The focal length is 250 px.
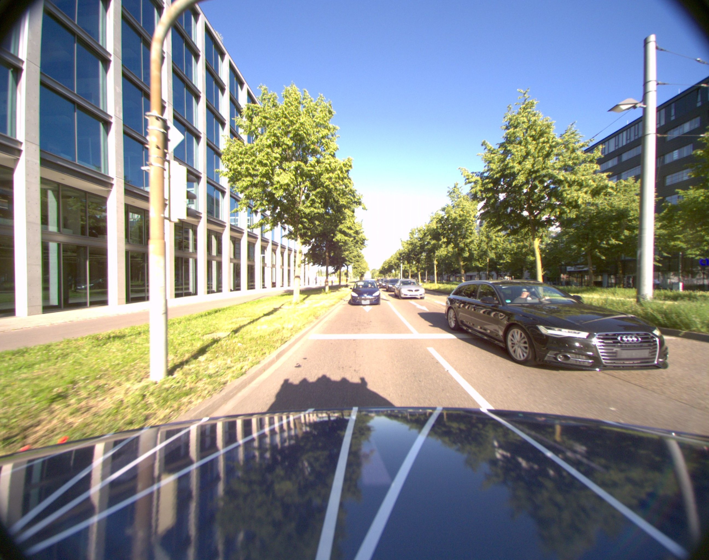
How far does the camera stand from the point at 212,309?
14210mm

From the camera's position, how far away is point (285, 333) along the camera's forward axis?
22.9 feet

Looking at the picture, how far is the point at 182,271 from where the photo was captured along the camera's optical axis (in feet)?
72.1

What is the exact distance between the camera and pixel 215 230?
26.1 meters

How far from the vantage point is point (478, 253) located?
1722 inches

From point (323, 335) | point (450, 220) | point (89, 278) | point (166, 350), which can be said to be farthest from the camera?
point (450, 220)

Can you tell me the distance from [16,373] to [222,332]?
11.7 feet

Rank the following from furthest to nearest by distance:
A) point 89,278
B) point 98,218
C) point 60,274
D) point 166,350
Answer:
point 98,218 > point 89,278 > point 60,274 > point 166,350

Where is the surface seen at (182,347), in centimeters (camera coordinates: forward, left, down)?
(520, 363, 136)

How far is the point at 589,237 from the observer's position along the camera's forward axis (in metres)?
22.3

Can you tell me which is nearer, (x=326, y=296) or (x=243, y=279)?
(x=326, y=296)

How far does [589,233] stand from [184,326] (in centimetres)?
3055

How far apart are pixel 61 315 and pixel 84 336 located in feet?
18.5

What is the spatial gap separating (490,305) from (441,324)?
261 cm

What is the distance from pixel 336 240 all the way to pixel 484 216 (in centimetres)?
1131

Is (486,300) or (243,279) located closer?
(486,300)

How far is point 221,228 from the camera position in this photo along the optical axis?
24.8 metres

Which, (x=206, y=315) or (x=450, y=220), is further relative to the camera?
(x=450, y=220)

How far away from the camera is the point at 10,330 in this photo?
8.61 meters

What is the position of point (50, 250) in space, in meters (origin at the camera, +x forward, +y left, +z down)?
(14.42, 17.69, -1.88)

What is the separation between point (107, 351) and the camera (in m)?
5.93

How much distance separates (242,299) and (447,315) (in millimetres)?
17372

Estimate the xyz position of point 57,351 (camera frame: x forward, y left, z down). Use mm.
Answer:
(6347, 7602, 1754)
